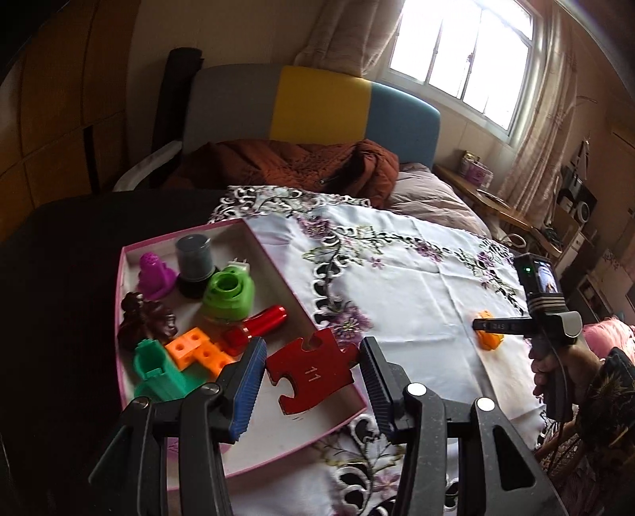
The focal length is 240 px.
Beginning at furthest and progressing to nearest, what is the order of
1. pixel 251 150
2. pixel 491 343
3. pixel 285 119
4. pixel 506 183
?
pixel 506 183
pixel 285 119
pixel 251 150
pixel 491 343

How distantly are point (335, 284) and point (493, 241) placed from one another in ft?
2.084

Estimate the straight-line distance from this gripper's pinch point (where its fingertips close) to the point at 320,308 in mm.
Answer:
166

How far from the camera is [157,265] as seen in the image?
245mm

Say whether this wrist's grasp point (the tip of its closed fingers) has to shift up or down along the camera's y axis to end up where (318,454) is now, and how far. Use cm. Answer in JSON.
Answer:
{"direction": "down", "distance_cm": 11.7}

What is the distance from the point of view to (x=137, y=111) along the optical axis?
854 millimetres

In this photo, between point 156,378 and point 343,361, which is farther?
point 156,378

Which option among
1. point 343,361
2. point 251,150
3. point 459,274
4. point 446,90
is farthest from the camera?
point 446,90

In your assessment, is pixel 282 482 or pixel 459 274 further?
pixel 459 274

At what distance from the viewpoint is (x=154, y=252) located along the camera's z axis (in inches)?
11.45

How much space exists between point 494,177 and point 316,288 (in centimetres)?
177.9

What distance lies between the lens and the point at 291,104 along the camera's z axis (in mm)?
790

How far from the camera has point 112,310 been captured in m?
0.224

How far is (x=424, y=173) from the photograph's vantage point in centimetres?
87.2

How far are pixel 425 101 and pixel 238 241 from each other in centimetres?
138.4

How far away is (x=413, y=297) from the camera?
0.341 meters

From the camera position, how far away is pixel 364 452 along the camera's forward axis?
0.173 m

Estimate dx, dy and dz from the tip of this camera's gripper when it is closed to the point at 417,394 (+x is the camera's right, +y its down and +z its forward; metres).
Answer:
(0.037, 0.006, -0.059)

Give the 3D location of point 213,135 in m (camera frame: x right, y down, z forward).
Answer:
(-0.403, -0.580, 0.820)

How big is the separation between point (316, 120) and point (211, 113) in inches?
17.17

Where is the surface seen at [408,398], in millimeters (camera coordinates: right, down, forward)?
(33, 42, 72)

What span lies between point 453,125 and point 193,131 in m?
1.435

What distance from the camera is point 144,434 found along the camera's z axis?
50mm

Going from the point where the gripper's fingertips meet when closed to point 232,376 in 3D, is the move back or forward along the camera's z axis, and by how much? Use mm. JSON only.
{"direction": "back", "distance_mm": 45}

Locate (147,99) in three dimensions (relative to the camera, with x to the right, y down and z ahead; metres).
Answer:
(-0.899, -0.970, 0.829)

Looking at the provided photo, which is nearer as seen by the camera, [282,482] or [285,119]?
[282,482]

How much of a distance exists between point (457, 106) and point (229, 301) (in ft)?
5.406
